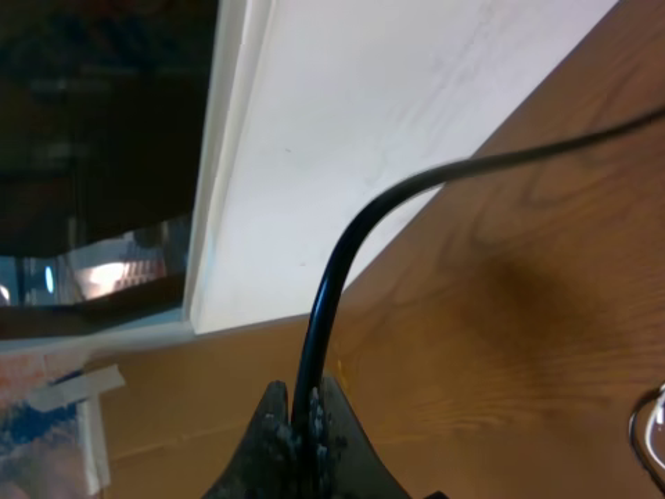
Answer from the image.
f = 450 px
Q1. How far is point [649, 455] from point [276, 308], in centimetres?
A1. 77.8 cm

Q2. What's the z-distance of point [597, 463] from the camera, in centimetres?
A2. 55.6 cm

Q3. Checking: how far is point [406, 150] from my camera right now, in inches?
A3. 24.2 in

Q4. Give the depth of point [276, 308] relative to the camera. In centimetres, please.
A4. 111.4 cm

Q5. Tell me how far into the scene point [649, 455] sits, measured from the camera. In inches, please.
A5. 19.7 in

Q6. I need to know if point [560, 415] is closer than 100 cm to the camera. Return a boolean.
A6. true

